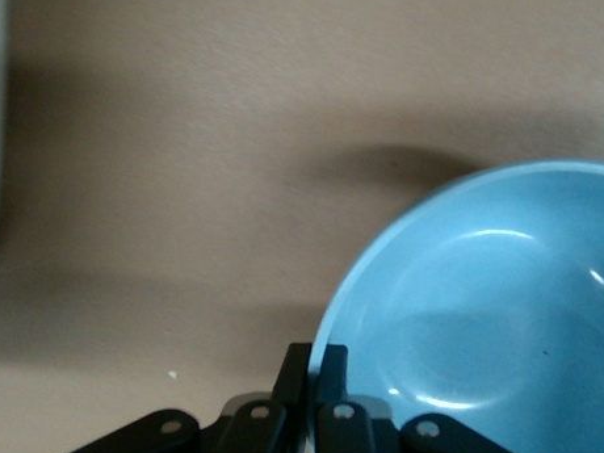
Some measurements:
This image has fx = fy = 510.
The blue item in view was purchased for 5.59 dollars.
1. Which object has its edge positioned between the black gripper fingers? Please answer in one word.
Bowl
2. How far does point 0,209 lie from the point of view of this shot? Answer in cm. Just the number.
20.3
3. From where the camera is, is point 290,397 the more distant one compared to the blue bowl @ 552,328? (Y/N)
N
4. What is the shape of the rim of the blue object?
Round and curved
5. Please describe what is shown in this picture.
The picture shows a glossy blue bowl on a plain beige surface, with the black fingers of a gripper at its rim.
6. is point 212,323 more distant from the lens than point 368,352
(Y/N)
Y
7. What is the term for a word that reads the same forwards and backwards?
A palindrome
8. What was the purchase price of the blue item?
The blue item was purchased for 5.59 dollars.
